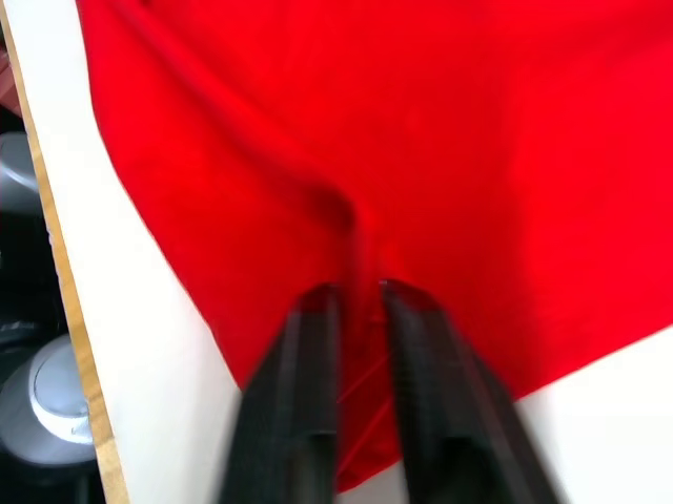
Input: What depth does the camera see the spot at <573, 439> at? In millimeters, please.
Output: 90 mm from the camera.
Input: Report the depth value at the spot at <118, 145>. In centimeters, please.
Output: Close to 15.3 cm.
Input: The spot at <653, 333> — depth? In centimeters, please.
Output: Roughly 9.3 cm from the viewpoint.
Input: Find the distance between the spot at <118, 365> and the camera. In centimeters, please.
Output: It's 12.7 cm away.
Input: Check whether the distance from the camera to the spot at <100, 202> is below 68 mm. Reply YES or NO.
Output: NO.
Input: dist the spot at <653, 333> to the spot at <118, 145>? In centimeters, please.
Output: Around 17.5 cm.
